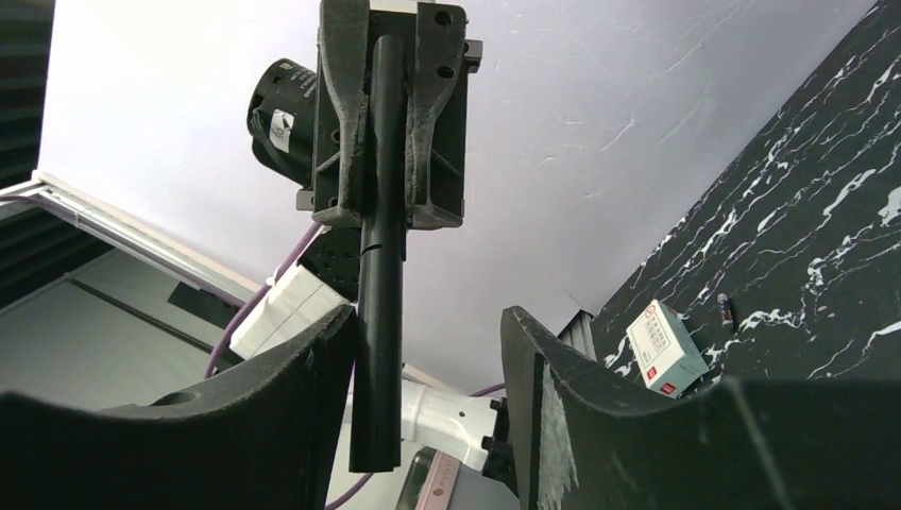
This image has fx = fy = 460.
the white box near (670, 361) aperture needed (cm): 6
